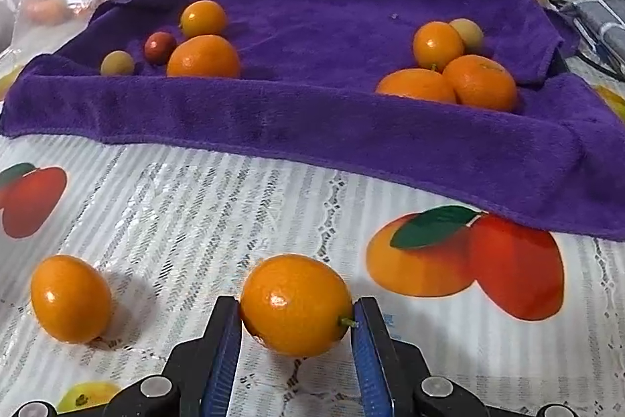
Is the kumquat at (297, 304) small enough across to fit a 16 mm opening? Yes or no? No.
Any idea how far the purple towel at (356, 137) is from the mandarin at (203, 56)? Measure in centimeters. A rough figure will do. Approximately 10 cm.
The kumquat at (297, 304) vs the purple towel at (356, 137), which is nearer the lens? The kumquat.
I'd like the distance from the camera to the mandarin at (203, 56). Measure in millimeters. Approximately 210 mm.
